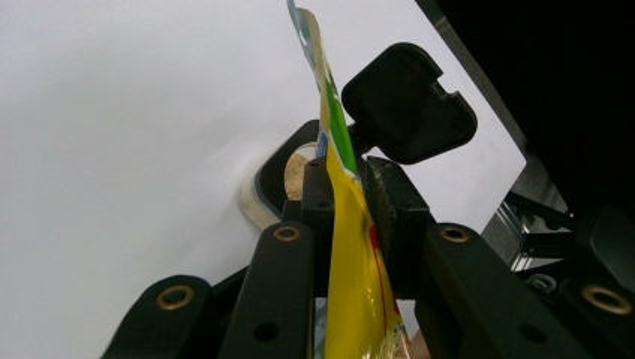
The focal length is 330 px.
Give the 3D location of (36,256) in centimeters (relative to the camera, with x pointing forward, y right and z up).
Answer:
(21.6, -18.8, -5.2)

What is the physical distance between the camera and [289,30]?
1.079ft

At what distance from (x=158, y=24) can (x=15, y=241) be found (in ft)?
0.64

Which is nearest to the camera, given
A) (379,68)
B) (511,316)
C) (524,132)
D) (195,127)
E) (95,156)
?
(511,316)

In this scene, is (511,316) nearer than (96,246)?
Yes

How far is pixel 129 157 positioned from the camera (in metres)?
0.25

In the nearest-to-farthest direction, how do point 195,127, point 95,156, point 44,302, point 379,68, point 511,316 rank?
point 511,316 < point 379,68 < point 44,302 < point 95,156 < point 195,127

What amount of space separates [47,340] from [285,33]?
31.3 centimetres

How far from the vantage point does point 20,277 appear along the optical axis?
211mm

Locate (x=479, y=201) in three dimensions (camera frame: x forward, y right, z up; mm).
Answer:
(401, 201, -27)

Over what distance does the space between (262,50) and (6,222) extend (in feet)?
0.78

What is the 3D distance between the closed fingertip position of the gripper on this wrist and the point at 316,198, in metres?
0.03

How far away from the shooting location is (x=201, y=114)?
278 mm

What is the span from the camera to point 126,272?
236 mm

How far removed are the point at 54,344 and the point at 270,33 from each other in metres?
0.30

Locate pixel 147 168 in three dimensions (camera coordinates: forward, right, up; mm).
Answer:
(254, -133, 9)

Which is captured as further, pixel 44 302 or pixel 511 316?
pixel 44 302

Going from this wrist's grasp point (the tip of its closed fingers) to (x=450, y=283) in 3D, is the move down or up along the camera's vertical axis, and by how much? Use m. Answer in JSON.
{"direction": "down", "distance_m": 0.018}

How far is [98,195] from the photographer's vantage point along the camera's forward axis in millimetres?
237

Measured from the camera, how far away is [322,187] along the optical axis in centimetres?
9.5

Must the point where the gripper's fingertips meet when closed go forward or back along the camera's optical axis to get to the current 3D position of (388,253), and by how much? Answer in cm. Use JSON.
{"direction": "back", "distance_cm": 2.9}

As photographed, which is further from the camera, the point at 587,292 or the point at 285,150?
the point at 285,150

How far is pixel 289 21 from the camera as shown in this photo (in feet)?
1.08

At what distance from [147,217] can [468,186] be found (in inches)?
13.70

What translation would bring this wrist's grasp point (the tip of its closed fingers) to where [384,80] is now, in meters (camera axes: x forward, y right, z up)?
(0.086, 0.031, 0.062)

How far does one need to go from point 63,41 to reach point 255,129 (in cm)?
15.7

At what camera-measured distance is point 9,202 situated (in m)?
0.21
